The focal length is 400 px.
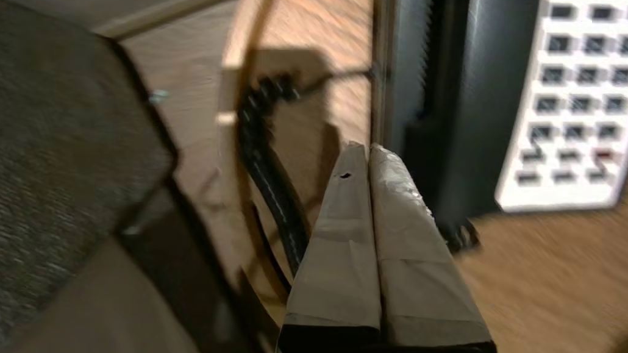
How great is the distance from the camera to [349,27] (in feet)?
0.765

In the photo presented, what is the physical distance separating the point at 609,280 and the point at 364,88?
25.1 cm

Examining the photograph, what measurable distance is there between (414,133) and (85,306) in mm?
383

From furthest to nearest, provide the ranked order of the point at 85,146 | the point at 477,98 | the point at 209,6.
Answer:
the point at 209,6, the point at 85,146, the point at 477,98

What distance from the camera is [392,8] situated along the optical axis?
0.617 ft

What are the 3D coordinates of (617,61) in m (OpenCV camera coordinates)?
(0.155, -0.058, 0.196)

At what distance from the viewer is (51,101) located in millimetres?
436

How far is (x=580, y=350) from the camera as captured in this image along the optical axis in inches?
12.16

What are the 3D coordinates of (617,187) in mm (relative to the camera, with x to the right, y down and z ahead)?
(177, 6, 223)

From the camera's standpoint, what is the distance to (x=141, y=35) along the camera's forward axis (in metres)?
0.674

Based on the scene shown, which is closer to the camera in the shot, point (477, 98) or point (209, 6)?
point (477, 98)

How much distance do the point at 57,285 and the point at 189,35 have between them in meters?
0.482

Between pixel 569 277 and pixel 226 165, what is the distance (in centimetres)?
27.0

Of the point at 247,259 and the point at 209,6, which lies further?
the point at 209,6

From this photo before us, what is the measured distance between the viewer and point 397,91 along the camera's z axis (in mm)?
194

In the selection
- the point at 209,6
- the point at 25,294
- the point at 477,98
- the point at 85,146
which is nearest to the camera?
the point at 477,98

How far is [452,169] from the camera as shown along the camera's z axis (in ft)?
0.644

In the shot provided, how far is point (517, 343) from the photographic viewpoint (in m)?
0.301

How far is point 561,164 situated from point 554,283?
132mm

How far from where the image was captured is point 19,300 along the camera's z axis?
0.288 meters

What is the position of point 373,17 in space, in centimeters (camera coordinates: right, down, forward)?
(3.6, -9.4, 23.3)

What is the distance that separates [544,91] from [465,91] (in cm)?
4.7

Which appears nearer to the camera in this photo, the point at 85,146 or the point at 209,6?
the point at 85,146
